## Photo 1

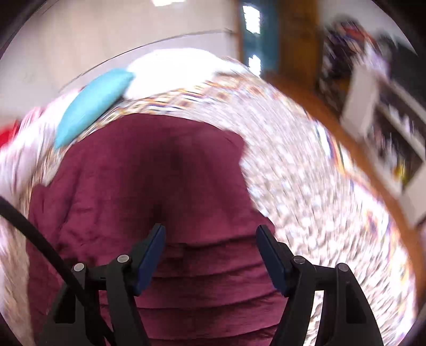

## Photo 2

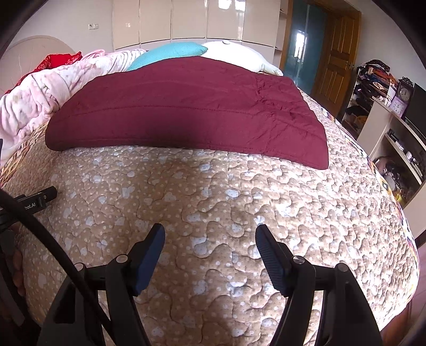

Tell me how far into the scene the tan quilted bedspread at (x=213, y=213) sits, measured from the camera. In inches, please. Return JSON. {"answer_in": 6.2}
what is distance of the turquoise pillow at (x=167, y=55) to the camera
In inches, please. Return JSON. {"answer_in": 24.2}
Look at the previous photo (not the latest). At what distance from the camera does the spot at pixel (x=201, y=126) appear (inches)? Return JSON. {"answer_in": 11.7}
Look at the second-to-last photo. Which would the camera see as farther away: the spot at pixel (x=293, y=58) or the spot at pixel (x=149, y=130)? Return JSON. {"answer": "spot at pixel (x=293, y=58)"}
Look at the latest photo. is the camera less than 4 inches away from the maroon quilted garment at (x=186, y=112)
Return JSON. {"answer": false}
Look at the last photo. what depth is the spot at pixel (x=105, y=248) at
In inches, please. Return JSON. {"answer_in": 4.8}
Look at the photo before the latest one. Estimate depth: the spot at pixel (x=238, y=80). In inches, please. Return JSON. {"answer_in": 22.0}
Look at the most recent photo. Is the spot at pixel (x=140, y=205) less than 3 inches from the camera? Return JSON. {"answer": false}
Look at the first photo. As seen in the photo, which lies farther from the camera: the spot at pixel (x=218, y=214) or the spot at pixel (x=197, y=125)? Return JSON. {"answer": "spot at pixel (x=197, y=125)"}
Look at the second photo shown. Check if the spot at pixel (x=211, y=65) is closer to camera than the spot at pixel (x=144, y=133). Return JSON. {"answer": false}
